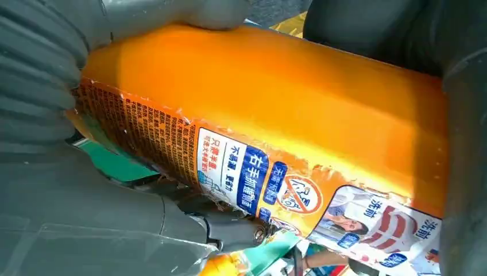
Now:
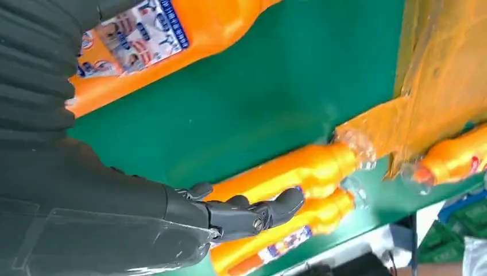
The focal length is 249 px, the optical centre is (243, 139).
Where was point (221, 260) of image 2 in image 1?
out of view
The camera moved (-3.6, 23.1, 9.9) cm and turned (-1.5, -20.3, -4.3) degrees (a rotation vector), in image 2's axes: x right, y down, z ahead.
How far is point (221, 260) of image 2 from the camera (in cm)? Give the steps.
Match in image 1: out of view, so can't triangulate
Depth by eye ≈ 40.8 cm
